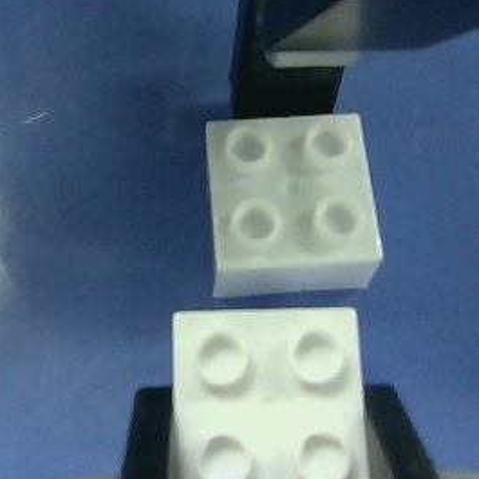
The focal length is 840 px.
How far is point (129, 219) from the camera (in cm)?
18.6
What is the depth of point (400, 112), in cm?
19.7
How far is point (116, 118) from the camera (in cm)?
19.7
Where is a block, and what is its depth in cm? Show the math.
Location: (268, 434)
Edge pixels: (173, 412), (361, 407)
Size in the image = sqrt((361 - 173)**2 + (412 - 407)**2) = 188 px
Real size ~ 3.1 cm
Distance from the camera = focal length * real size / size in the image = 840 * 3.1 / 188 = 13.9 cm
